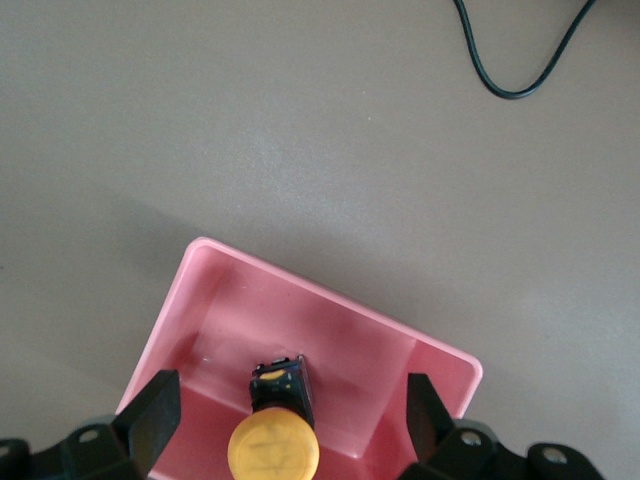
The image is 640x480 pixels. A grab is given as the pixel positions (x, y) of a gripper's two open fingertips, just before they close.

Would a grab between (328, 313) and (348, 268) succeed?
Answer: Yes

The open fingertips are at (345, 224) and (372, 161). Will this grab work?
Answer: No

